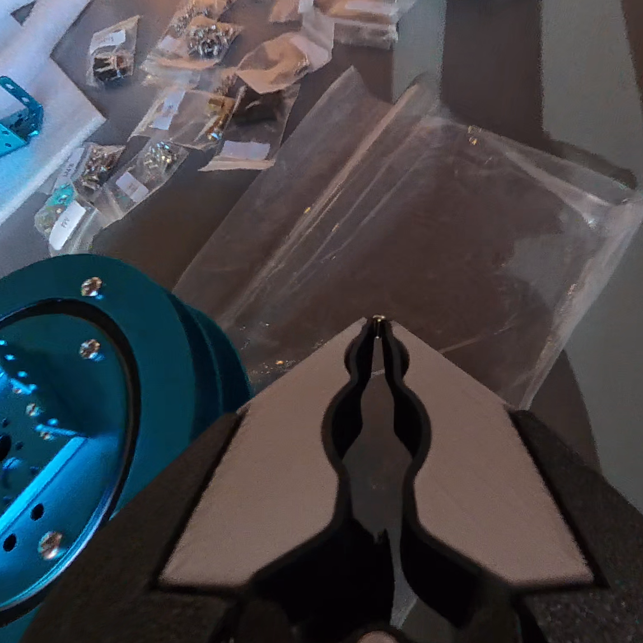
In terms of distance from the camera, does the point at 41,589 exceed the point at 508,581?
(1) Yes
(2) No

(1)

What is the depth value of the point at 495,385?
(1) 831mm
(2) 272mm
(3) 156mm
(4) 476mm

(3)

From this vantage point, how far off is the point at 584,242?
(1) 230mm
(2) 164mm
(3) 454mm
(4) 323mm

(2)

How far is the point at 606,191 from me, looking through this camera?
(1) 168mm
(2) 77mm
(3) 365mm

(1)

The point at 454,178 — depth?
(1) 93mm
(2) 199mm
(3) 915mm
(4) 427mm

(2)

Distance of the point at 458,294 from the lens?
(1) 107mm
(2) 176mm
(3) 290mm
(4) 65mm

(2)

